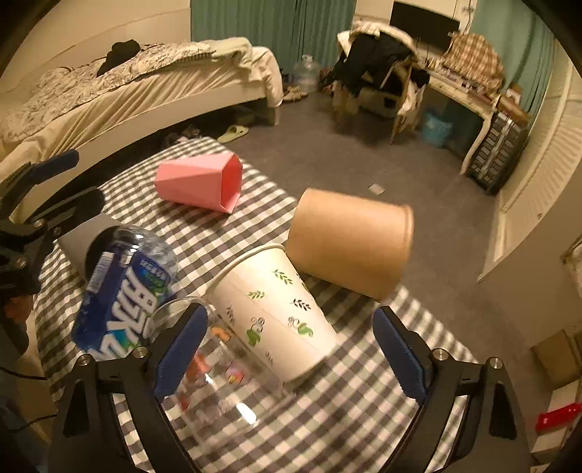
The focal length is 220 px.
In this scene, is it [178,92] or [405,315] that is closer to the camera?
[405,315]

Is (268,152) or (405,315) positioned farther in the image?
(268,152)

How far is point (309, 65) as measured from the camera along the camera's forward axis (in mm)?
1852

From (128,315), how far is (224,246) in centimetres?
11.9

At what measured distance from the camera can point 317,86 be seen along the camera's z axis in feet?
6.858

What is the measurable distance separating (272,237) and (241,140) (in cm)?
131.5

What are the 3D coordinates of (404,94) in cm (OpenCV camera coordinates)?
(77.6, -102.7, 113.8)

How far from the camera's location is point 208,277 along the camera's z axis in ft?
0.655

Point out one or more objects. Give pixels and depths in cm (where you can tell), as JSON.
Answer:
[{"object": "clear printed glass", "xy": [218, 374]}, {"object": "checked table", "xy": [349, 407], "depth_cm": 14.0}, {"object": "brown paper cup", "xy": [349, 247], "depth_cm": 15.5}, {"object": "pink faceted cup", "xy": [200, 185], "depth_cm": 21.2}, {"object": "blue-labelled water bottle", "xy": [123, 291]}]

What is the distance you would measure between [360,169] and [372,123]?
2.895ft

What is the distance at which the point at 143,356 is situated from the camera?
0.062 metres

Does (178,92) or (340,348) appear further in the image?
(178,92)

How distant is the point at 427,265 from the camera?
0.876 metres

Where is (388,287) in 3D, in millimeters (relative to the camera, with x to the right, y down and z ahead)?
(71, 31, 152)

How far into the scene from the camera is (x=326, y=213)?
0.529 ft

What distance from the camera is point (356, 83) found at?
1131 mm

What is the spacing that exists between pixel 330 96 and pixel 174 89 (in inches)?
73.55

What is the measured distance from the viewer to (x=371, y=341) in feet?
0.573
